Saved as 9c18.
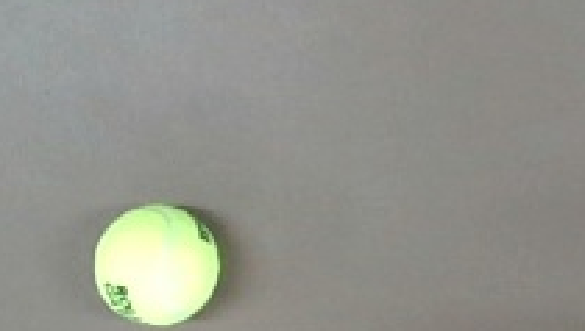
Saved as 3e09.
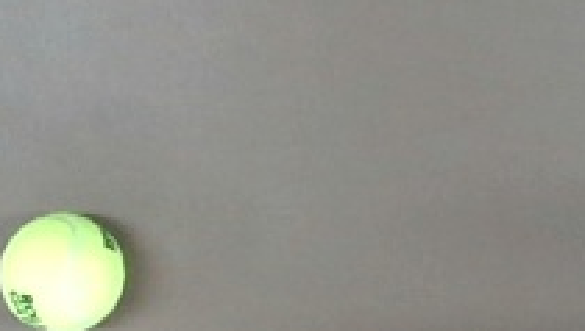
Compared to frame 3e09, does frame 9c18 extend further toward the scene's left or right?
left
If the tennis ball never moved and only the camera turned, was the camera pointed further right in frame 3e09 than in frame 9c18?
yes
